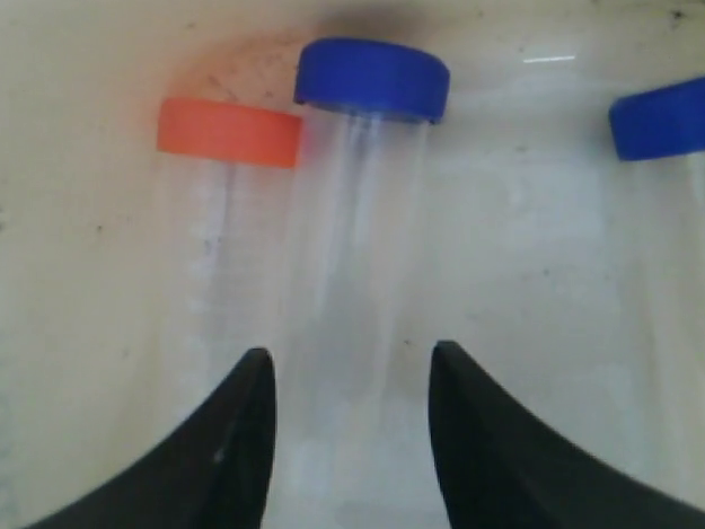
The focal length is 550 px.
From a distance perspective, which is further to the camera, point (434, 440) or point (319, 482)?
point (319, 482)

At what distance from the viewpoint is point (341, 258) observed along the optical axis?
0.472ft

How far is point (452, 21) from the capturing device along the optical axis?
0.409 feet

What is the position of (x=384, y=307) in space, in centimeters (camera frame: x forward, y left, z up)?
(14.2, -0.8, -1.1)

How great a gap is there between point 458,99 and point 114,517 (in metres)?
0.110

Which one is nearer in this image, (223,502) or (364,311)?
(223,502)

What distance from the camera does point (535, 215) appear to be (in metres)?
0.132

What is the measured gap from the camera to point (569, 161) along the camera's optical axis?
0.425 ft

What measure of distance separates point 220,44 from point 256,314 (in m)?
0.067

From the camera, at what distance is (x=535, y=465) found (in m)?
0.077

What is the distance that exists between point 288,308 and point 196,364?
1.14 inches

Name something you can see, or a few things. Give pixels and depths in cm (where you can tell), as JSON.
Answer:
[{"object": "clear tubes", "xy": [357, 238]}, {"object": "blue-capped tube", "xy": [366, 217], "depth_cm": 14.1}]

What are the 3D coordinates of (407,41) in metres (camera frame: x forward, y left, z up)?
(0.130, -0.013, 0.053)

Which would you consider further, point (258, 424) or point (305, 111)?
point (305, 111)

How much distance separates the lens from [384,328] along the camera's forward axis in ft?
0.468

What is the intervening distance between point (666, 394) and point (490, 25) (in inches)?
3.72

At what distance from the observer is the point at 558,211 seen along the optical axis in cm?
13.1

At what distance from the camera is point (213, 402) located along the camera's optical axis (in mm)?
92
